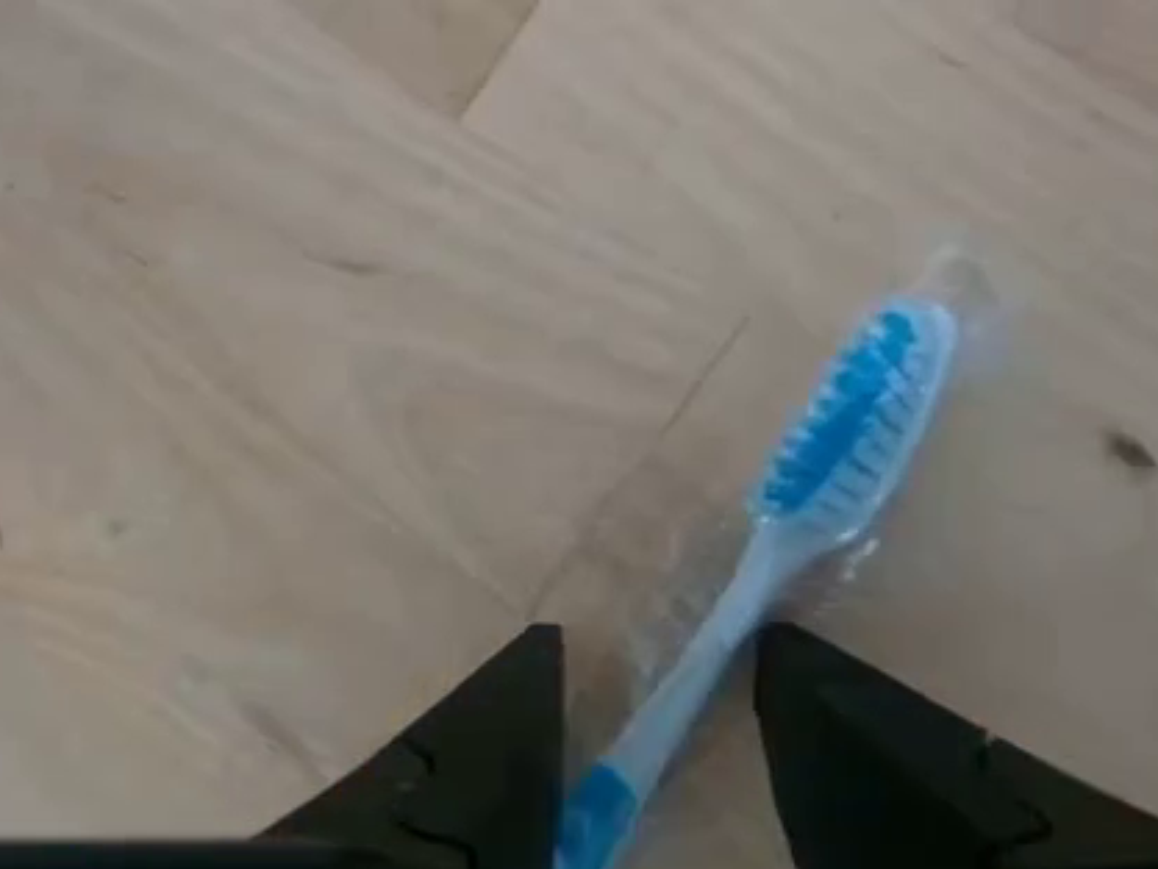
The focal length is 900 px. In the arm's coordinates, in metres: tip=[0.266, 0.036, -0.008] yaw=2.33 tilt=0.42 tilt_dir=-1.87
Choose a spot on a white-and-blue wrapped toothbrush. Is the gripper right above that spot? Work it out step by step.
White-and-blue wrapped toothbrush: at (831, 445)
Spot straight below the gripper: (660, 654)
Offset right in the image ≈ 0.019 m
Offset up in the image ≈ 0.025 m
Image right, in the arm's axes = (cos(yaw), sin(yaw)) = (cos(2.33), sin(2.33)) = (-0.688, 0.725)
Image up, in the arm's axes = (-sin(yaw), cos(yaw)) = (-0.725, -0.688)
Move = offset right × image right + offset up × image up = 0.019 × (-0.688, 0.725) + 0.025 × (-0.725, -0.688) = (-0.031, -0.003) m
Target = tip + move = (0.266, 0.036) + (-0.031, -0.003) = (0.235, 0.033) m
Length of the move = √((-0.031)² + (-0.003)²) = 0.031 m
Lined up (within 0.02 m)? 0.031 ≥ 0.02, so no
